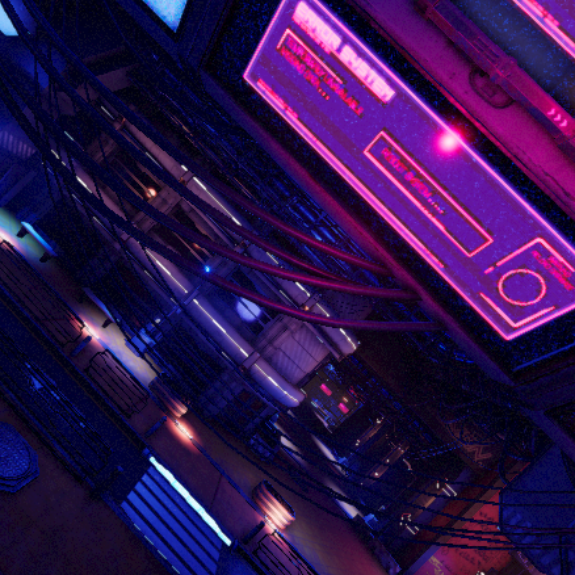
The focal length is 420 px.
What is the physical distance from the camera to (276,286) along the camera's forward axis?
23458 mm

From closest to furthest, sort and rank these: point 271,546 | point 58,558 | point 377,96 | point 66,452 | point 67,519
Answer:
1. point 377,96
2. point 58,558
3. point 67,519
4. point 66,452
5. point 271,546

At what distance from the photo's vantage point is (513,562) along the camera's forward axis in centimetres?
2957

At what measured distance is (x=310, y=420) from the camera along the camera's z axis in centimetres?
5639

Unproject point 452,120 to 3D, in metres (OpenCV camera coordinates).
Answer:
(1.37, -1.41, 3.63)

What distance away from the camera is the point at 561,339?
4052 millimetres

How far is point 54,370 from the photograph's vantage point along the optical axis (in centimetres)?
1470

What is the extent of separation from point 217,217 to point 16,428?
9.78 m

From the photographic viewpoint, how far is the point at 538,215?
3661 mm

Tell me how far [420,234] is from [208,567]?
1371cm

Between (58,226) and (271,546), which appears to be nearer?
(271,546)

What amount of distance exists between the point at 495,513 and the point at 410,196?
109 ft

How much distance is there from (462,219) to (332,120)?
5.06 ft

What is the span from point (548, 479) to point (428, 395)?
50.4ft

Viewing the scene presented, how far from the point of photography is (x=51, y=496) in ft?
32.5

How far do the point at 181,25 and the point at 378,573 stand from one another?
32263 millimetres

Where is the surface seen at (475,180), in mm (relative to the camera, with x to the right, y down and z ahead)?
(1616, -929, 3760)

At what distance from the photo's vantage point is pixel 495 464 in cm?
3162

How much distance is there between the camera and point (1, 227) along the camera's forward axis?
20406mm

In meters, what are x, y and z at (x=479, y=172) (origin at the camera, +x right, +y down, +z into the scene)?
(1.63, -0.98, 3.72)

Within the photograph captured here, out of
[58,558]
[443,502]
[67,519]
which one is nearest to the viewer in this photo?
[58,558]

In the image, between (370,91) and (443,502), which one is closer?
(370,91)

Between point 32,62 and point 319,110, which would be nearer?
point 319,110
